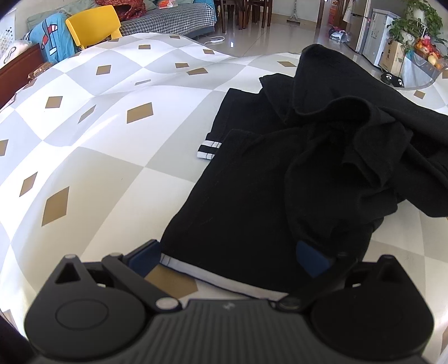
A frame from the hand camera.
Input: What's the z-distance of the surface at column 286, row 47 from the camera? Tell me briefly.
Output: 159.8 centimeters, roughly.
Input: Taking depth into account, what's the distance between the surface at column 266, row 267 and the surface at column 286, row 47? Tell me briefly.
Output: About 212.4 centimeters apart.
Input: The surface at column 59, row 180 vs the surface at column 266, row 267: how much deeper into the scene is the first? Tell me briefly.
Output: The surface at column 59, row 180 sits 7.3 centimeters further back.
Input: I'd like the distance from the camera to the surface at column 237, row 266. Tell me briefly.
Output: 14.3 centimeters, roughly.
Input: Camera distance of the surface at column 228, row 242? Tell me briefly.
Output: 15.2 centimeters or so.
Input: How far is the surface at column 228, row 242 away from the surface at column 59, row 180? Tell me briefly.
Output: The distance is about 24.1 centimeters.
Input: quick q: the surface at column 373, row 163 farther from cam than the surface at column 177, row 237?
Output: No.
